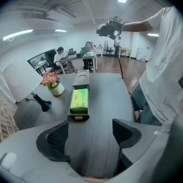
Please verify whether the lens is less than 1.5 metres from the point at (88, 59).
No
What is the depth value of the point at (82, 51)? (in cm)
132.4 centimetres
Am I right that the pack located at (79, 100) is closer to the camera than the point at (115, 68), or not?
Yes
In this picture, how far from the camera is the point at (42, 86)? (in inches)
21.6 inches
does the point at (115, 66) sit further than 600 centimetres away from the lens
No
